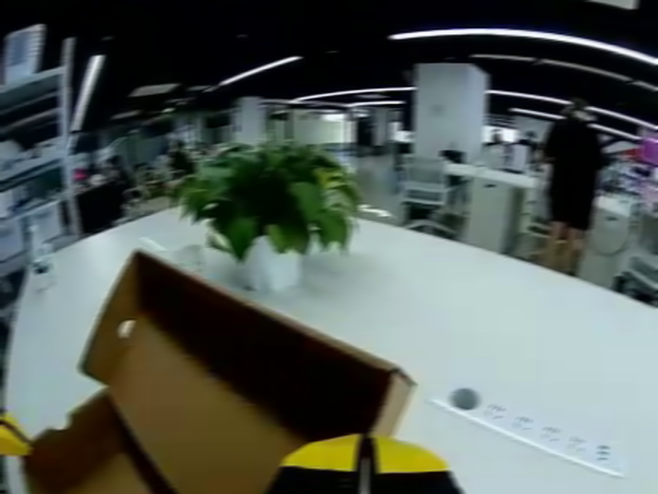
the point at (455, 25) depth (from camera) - 296 cm
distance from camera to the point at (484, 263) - 78 cm
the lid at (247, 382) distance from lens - 19 cm
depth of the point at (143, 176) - 508 cm
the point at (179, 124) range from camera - 586 cm
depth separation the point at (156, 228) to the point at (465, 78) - 329 cm
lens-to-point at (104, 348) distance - 27 cm
